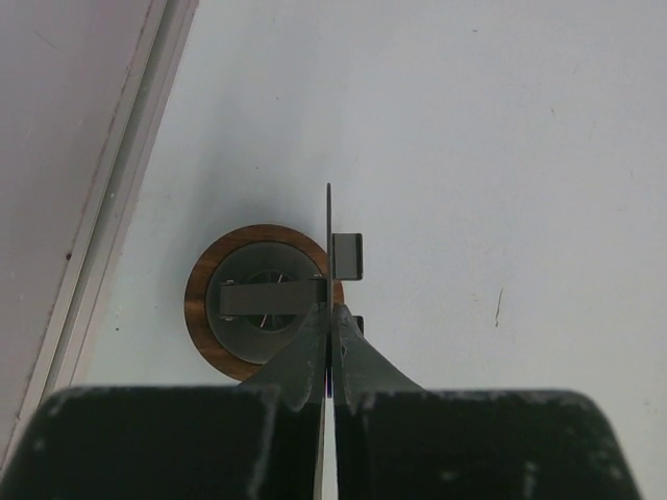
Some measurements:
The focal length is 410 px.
How far is the point at [491, 331] from me, looking through this camera? Use cm. Format: JSON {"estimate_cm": 27.0}
What's the z-distance of the point at [610, 377] from the camera? Use cm. Format: JSON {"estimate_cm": 27.5}
depth of the point at [76, 374]
Use cm. Format: JSON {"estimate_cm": 24.8}
Need depth of the point at [126, 155] from the camera. Use cm. Format: JSON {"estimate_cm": 27.5}
please estimate depth for the point at [539, 363]
Use cm. Format: JSON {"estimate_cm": 27.1}
